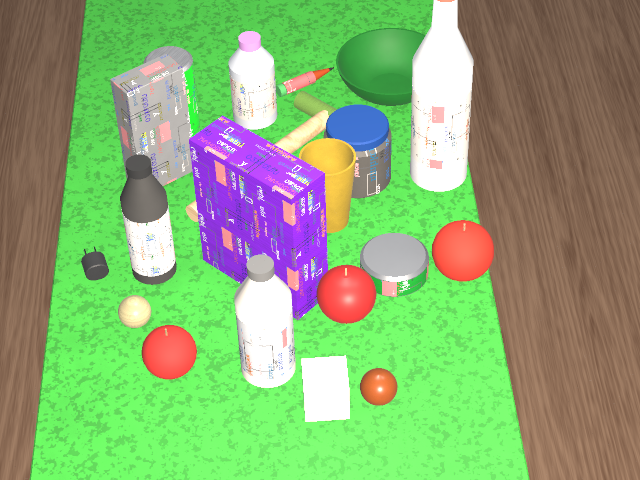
camera-to-cup located at (337, 177) distance (meters) = 1.74
camera-to-can located at (395, 263) distance (meters) = 1.72
the surface at (313, 104) z distance from camera (meters) = 1.96
